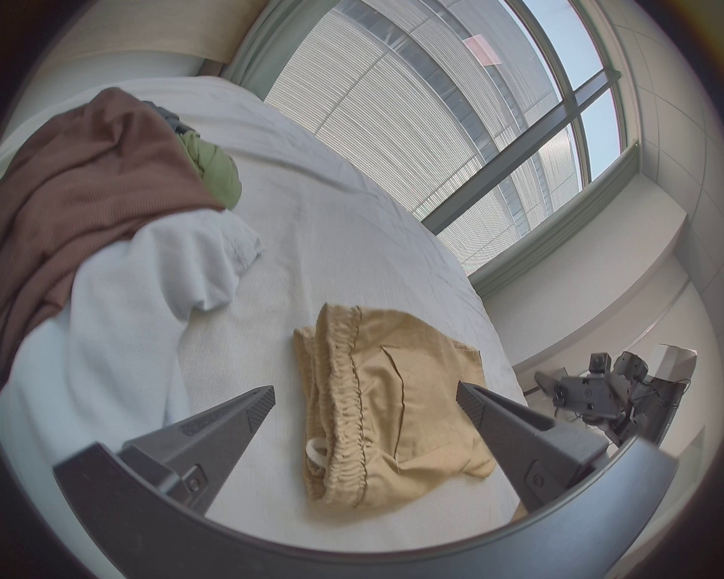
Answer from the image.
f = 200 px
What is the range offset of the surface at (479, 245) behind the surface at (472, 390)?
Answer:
Estimated 146.6 centimeters.
